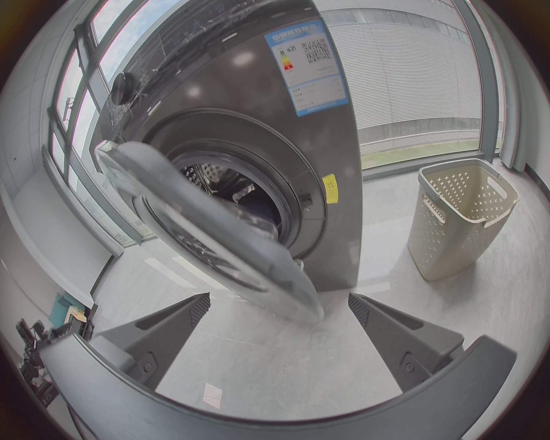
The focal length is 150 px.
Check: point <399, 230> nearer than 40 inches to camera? yes
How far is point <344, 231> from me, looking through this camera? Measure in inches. roughly 11.4 inches
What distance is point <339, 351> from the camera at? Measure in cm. roughly 37.2 centimeters
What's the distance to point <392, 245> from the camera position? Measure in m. roughly 0.556 meters
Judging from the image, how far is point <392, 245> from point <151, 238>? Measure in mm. roughly 2686 millimeters
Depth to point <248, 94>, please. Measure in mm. roughly 147 millimeters
